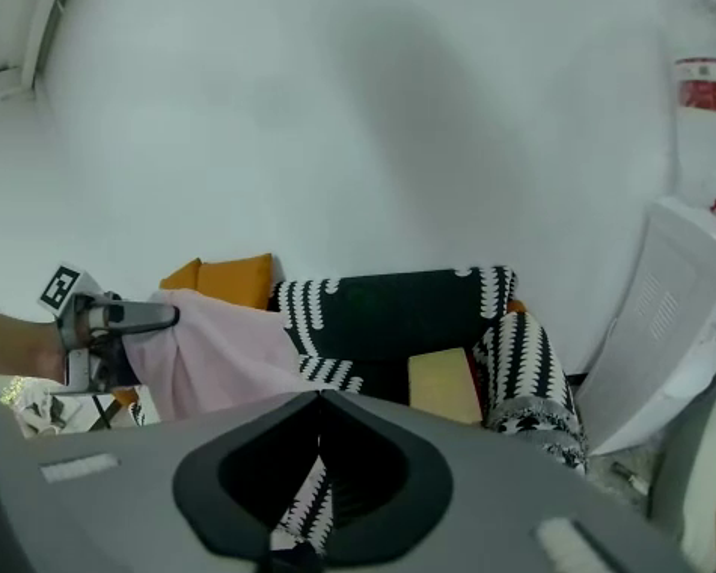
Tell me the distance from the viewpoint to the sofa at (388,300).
770 mm
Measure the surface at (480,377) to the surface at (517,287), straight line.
325 mm
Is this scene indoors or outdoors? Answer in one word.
Indoors
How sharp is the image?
The image is rather soft and slightly blurry.
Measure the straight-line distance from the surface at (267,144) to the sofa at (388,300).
641 mm
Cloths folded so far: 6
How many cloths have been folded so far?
6 cloths
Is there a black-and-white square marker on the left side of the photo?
Yes, there is one.
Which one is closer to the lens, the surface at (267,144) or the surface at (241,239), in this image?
the surface at (267,144)
